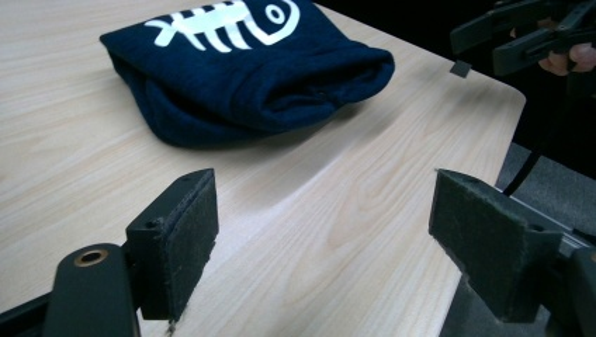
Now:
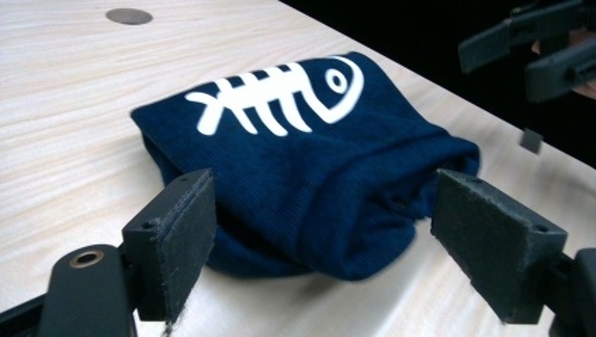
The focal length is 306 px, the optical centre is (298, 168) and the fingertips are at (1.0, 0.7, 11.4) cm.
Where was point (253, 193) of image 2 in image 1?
[198, 77]
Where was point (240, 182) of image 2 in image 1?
[188, 72]
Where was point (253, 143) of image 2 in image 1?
[201, 55]
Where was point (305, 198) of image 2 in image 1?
[237, 78]
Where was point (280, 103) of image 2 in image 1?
[225, 29]
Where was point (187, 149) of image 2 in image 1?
[145, 54]
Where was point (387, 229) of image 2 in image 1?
[306, 104]
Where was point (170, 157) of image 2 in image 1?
[133, 63]
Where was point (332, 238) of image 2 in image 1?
[253, 94]
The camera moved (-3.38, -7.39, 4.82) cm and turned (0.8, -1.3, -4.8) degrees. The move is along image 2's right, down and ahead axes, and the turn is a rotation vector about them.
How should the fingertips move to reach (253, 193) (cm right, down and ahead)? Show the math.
Match in image 1: (198, 77)
Lens distortion: small
Without the rotation = (198, 77) rotated by (-0.8, 1.3, 4.8) degrees = (214, 75)
Disparity in y = 75 - 193 = -118 px
Pixels from centre = 75 - 168 = -93 px
Depth = (focal length * move down - pixels from centre * move ahead) / disparity = (306 * (-7.39) - (-93) * 4.82) / (-118) = (-2261.34 - (-448.26)) / (-118) = -1813.08 / (-118) = 15.4 cm
Right of the camera = (x - centre x) * depth / focal length = (253 - 298) * 15.4 / 306 = -2.3 cm
Down from the camera = (y - centre y) * depth / focal length = (193 - 168) * 15.4 / 306 = 1.3 cm
From the fingertips = (right, down, depth) - fingertips = (-2.3, 1.3, 15.4) - (1.0, 0.7, 11.4) = (-3.3, 0.6, 4.0) cm
Between the fingers? no
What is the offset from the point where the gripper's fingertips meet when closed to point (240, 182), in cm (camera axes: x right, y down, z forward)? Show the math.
Match in image 1: (188, 72)
Lens distortion: small
Without the rotation = (188, 72) rotated by (-0.8, 1.3, 4.8) degrees = (204, 69)
Disparity in y = 69 - 182 = -113 px
Pixels from centre = 69 - 168 = -99 px
Depth = (focal length * move down - pixels from centre * move ahead) / disparity = (306 * (-7.39) - (-99) * 4.82) / (-113) = (-2261.34 - (-477.18)) / (-113) = -1784.16 / (-113) = 15.8 cm
Right of the camera = (x - centre x) * depth / focal length = (240 - 298) * 15.8 / 306 = -3.0 cm
Down from the camera = (y - centre y) * depth / focal length = (182 - 168) * 15.8 / 306 = 0.7 cm
From the fingertips = (right, down, depth) - fingertips = (-3.0, 0.7, 15.8) - (1.0, 0.7, 11.4) = (-4.0, 0.0, 4.4) cm
Between the fingers? no
